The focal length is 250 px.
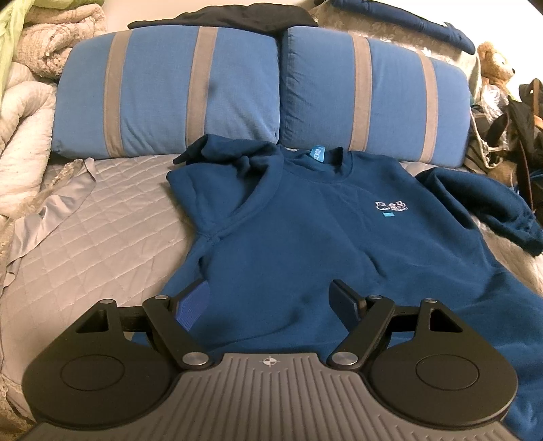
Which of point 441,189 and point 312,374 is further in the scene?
point 441,189

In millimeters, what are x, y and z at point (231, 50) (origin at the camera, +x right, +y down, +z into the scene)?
(-85, -399, 465)

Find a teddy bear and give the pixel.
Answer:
(495, 64)

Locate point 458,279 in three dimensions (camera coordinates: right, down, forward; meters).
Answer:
(0.260, 0.073, 0.269)

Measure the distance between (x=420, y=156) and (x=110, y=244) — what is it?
73.2 centimetres

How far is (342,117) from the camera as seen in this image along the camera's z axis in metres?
0.54

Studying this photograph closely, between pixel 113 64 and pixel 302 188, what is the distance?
51.3cm

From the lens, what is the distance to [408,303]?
9.62 inches

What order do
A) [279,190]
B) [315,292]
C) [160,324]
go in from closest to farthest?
1. [160,324]
2. [315,292]
3. [279,190]

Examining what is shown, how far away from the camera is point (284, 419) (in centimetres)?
4.0

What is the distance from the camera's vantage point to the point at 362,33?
0.54 meters

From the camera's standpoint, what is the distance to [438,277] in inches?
10.74

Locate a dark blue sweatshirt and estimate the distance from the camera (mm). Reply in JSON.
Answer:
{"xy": [305, 231], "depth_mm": 333}

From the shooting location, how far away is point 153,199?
412 mm

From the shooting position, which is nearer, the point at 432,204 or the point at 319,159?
the point at 432,204

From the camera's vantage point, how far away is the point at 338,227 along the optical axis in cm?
35.0

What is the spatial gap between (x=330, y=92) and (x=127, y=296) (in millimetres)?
560

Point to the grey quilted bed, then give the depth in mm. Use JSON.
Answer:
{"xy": [101, 237], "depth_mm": 321}

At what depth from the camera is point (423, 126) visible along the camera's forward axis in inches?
21.36

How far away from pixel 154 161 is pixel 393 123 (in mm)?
585
